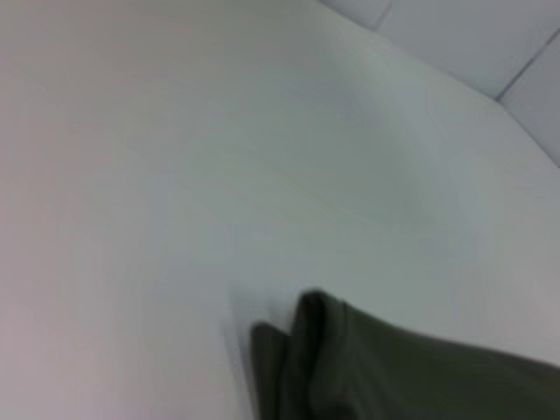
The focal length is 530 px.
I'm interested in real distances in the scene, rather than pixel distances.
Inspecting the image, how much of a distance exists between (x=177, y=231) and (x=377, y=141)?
0.35 m

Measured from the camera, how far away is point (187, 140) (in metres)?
0.38

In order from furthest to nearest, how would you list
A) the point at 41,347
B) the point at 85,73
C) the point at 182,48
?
the point at 182,48, the point at 85,73, the point at 41,347

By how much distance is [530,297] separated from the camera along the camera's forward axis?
1.697 feet

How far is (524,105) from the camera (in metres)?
1.16

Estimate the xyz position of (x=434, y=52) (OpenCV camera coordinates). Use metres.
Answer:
(0.313, -0.317, 1.053)

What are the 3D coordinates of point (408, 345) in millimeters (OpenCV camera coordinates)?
(84, 83, 338)

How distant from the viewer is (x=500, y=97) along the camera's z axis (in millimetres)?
1204

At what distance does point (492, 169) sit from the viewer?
0.78m

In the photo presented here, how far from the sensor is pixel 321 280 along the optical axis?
0.35m

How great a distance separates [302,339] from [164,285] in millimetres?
79

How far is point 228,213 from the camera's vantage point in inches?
13.55

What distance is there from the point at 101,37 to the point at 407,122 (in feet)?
1.41

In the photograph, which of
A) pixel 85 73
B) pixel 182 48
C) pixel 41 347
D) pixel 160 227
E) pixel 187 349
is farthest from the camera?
pixel 182 48

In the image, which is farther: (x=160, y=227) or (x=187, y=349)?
(x=160, y=227)

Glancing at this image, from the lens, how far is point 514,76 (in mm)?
1177

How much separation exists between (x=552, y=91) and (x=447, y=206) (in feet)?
2.31

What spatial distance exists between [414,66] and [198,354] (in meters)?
0.86

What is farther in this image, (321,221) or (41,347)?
(321,221)

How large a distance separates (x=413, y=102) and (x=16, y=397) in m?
0.72

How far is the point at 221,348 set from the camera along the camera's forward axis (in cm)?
26.1

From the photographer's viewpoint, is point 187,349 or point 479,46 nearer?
point 187,349

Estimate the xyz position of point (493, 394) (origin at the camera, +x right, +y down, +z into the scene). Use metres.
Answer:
(0.144, 0.119, 0.353)
